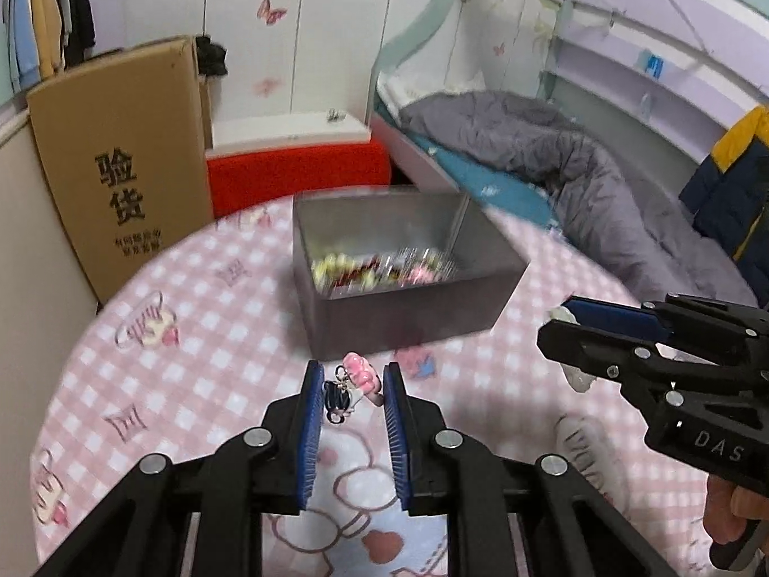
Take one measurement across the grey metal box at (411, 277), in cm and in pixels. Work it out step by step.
Physical size ≈ 11.3 cm
Opposite edges: (397, 191), (423, 343)
Size in pixels = √((423 - 397)² + (343 - 191)²) = 154 px
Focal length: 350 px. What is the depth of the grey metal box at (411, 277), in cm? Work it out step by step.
Depth = focal length · physical size / size in pixels = 350 · 11.3 / 154 = 25.7 cm
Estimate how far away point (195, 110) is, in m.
0.713
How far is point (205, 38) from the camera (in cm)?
85.9
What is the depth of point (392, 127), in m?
1.367
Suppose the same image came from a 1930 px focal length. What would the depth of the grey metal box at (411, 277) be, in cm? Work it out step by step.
Depth = focal length · physical size / size in pixels = 1930 · 11.3 / 154 = 141.6 cm
